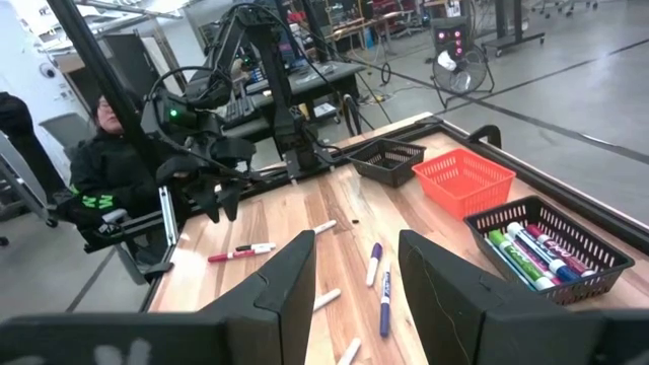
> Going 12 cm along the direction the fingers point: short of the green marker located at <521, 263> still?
yes
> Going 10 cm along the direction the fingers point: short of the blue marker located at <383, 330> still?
yes
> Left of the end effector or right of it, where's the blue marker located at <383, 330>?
Right, judging by the image.
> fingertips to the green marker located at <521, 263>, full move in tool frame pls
You'd move 23.6 cm right, 18.1 cm down and 25.3 cm forward.
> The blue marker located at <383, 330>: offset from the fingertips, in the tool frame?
In the tool frame, the offset from the fingertips to the blue marker located at <383, 330> is 6.2 cm right, 25.7 cm down and 22.2 cm forward.
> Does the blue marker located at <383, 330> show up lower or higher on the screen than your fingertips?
In the photo, the blue marker located at <383, 330> appears lower than the fingertips.
